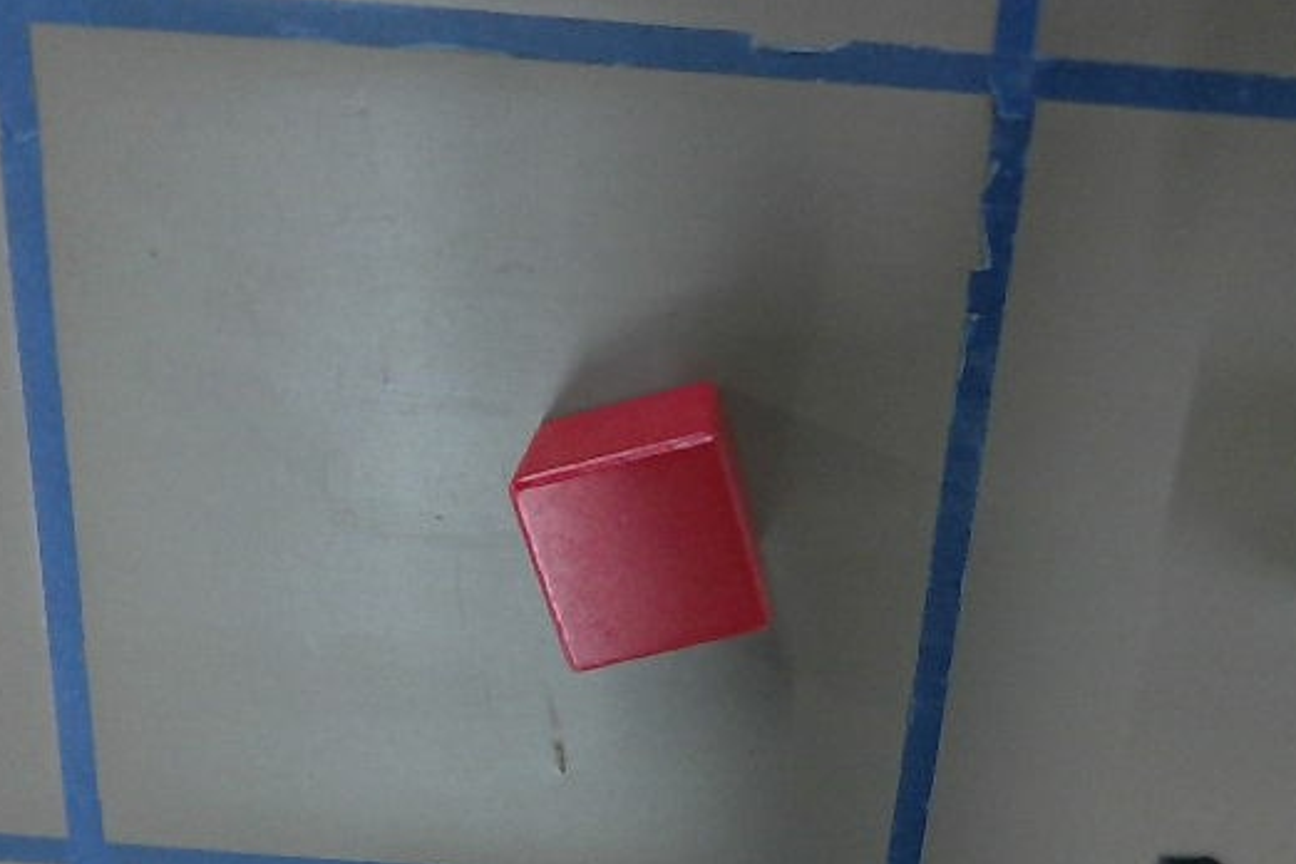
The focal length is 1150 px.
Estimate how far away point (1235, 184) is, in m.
0.280
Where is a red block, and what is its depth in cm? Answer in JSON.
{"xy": [624, 490], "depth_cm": 25.4}
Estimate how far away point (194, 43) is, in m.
0.271
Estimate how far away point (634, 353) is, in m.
0.295
